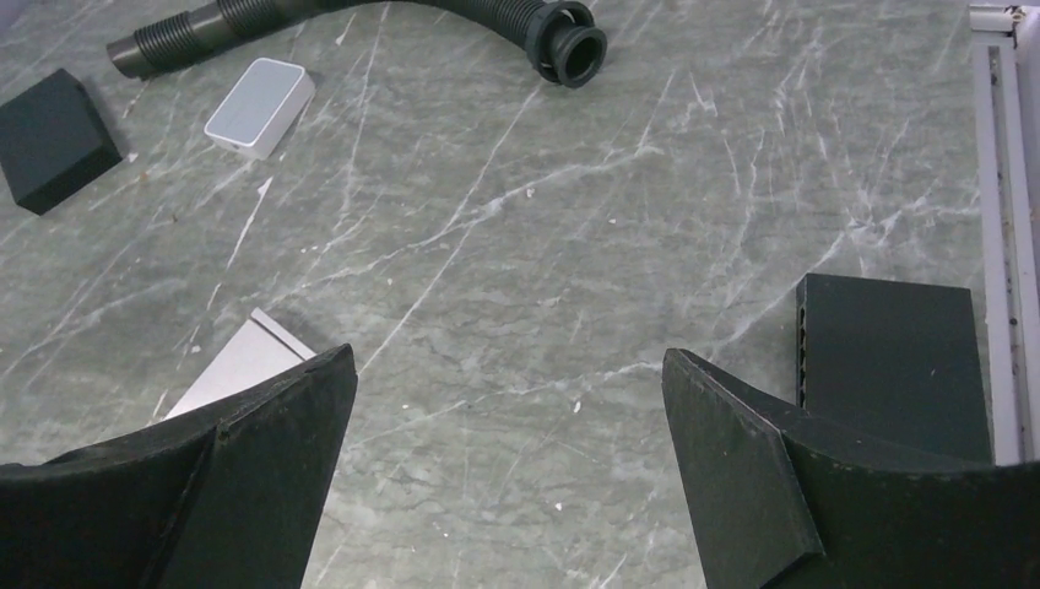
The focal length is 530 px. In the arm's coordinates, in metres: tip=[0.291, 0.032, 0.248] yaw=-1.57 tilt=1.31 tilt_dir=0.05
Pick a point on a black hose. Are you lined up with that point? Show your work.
Black hose: pixel (553, 31)
Going straight down, the gripper lands at: (581, 464)
Offset right in the picture ~ -0.007 m
Offset up in the picture ~ 0.359 m
Picture right, in the arm's axes = (cos(yaw), sin(yaw)) = (cos(-1.57), sin(-1.57)) = (0.001, -1.000)
Picture up, in the arm's axes = (-sin(yaw), cos(yaw)) = (1.000, 0.001)
Move = offset right * picture right + offset up * picture up = -0.007 * (0.001, -1.000) + 0.359 * (1.000, 0.001) = (0.359, 0.007) m
New position = tip + move = (0.291, 0.032) + (0.359, 0.007) = (0.650, 0.039) m
Distance to move = sqrt(0.359**2 + 0.007**2) = 0.359 m
Lined up (within 0.02 m)? 0.359 >= 0.02, so no
